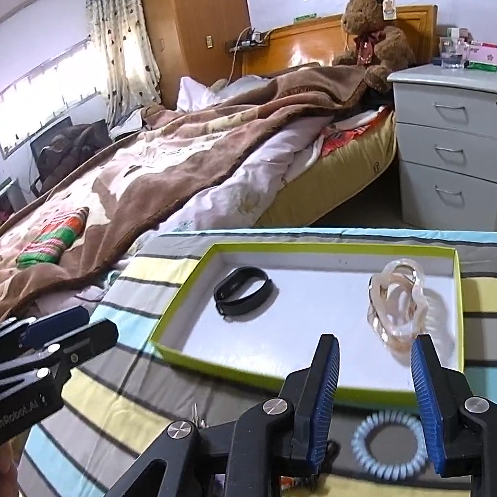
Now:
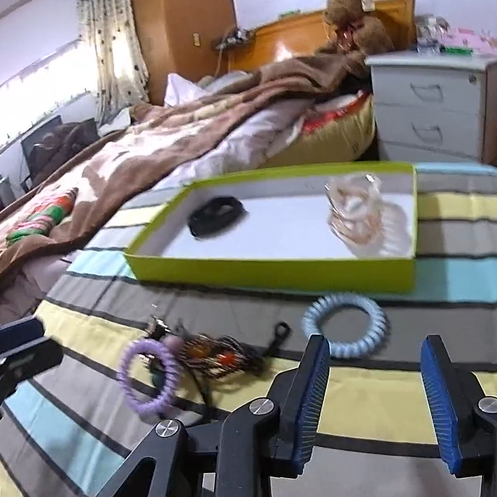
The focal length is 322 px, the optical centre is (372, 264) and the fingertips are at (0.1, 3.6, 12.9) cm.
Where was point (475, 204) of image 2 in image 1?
out of view
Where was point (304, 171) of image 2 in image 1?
[337, 246]
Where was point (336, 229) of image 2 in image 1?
[378, 332]
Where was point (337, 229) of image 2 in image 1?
[378, 332]
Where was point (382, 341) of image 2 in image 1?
[426, 463]
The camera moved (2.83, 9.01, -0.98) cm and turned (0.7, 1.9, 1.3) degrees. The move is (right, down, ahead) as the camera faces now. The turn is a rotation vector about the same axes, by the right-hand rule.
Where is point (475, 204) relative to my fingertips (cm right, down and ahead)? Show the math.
In image 1: out of view, so can't triangulate
Estimated depth ≈ 31.3 cm
Right of the camera ≈ 10.5 cm
Down from the camera ≈ -6.2 cm
From the fingertips = (right, down, depth) − fingertips = (10.5, -6.2, 31.3) − (0.1, 3.6, 12.9) = (10.4, -9.8, 18.4) cm
Is that point where the fingertips would close? no
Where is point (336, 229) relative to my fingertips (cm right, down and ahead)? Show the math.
In image 1: (378, 332)
Lens distortion: small
Corrected for the turn = (378, 332) rotated by (-0.7, -1.9, -1.3) degrees = (369, 336)
Parallax in y = 336 − 229 = 107 px
Pixels from centre = 336 − 264 = 72 px
Depth = (focal length × move down − pixels from centre × move ahead) ÷ parallax = (322 × 9.01 − 72 × (-0.98)) ÷ 107 = (2901.22 − (-70.56)) ÷ 107 = 2971.78 ÷ 107 = 27.8 cm
Right of the camera = (x − centre x) × depth ÷ focal length = (336 − 372) × 27.8 ÷ 322 = -3.1 cm
Down from the camera = (y − centre y) × depth ÷ focal length = (229 − 264) × 27.8 ÷ 322 = -3.0 cm
From the fingertips = (right, down, depth) − fingertips = (-3.1, -3.0, 27.8) − (0.1, 3.6, 12.9) = (-3.2, -6.6, 14.9) cm
Is that point where the fingertips would close? no
